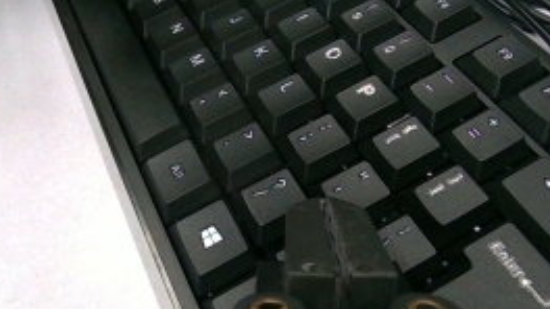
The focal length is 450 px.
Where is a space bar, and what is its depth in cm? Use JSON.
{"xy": [155, 132], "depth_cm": 13.8}
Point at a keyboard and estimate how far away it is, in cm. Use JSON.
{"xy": [303, 74], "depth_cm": 14.4}
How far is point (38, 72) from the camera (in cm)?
18.4
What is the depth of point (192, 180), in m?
0.128
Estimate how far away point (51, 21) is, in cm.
19.9
